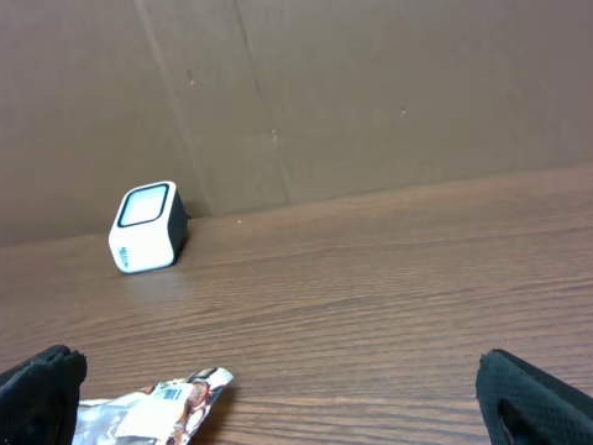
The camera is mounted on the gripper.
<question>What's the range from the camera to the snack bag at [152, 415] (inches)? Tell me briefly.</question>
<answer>About 11.4 inches.</answer>
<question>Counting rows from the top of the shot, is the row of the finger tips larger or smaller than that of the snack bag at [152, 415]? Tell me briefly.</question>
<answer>The row number is smaller for the finger tips.</answer>
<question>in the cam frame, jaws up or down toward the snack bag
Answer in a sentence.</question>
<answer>The answer is down.</answer>
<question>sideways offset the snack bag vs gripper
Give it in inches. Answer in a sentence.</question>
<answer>That's 3.9 inches left.</answer>
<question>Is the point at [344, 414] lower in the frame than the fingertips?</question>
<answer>Yes.</answer>
